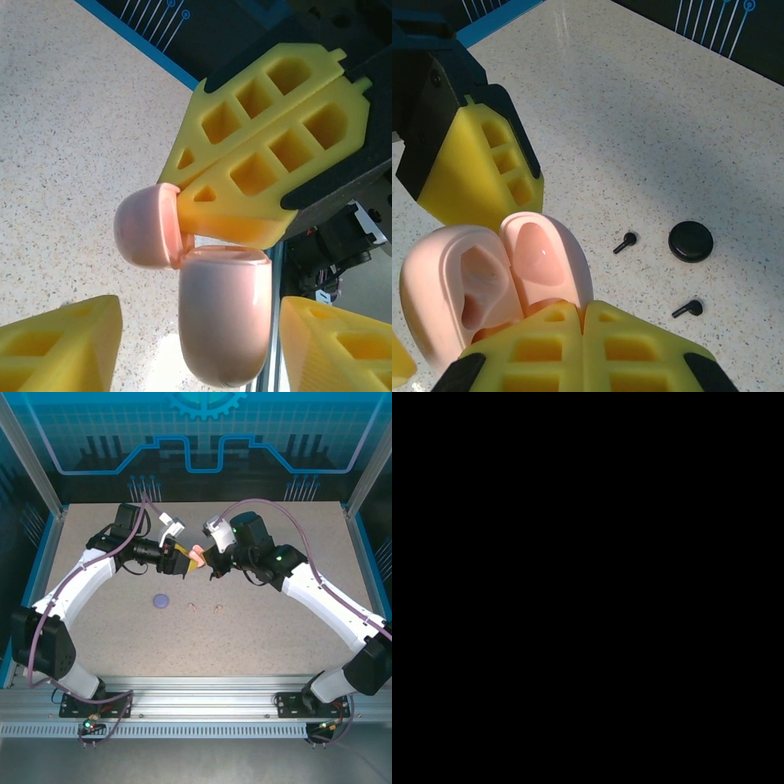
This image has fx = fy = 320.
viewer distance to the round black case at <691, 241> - 36.2 cm
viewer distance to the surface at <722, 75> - 51.1 cm
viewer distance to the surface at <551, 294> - 8.6 cm
